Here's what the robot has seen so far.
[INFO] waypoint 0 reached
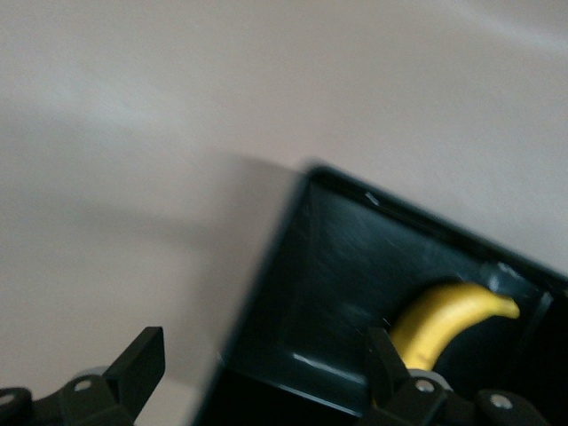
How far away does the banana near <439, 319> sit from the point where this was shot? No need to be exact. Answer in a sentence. Seen from the camera, the banana near <439, 319> lies at a depth of 33 centimetres.
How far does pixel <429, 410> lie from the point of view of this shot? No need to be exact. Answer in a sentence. Along the camera's viewing axis, pixel <429, 410> is 9 centimetres out.
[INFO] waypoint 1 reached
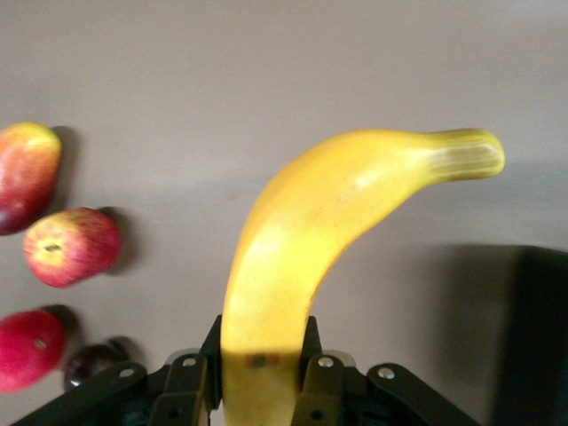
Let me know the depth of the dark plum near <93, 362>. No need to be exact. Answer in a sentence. The depth of the dark plum near <93, 362> is 32 centimetres.
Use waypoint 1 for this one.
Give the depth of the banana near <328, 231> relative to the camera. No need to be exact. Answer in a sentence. The range from the camera to the banana near <328, 231> is 11 centimetres.
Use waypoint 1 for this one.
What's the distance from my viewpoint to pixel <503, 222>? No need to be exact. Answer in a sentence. The image puts pixel <503, 222> at a depth of 29 centimetres.
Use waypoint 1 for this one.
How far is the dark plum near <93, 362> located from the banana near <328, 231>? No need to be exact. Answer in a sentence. The distance of the dark plum near <93, 362> from the banana near <328, 231> is about 31 centimetres.
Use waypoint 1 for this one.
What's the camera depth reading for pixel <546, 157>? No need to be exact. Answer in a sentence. The camera sees pixel <546, 157> at a depth of 28 centimetres.
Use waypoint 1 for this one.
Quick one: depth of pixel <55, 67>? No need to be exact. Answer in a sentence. From the lens, pixel <55, 67> is about 35 centimetres away.
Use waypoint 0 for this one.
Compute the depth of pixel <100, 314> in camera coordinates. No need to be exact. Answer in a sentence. Pixel <100, 314> is at a depth of 35 centimetres.
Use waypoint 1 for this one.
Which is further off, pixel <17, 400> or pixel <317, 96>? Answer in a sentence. Out of pixel <17, 400> and pixel <317, 96>, the one further from the camera is pixel <17, 400>.
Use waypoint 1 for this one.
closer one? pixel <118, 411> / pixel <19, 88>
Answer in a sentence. Of pixel <118, 411> and pixel <19, 88>, the shallower in depth is pixel <118, 411>.
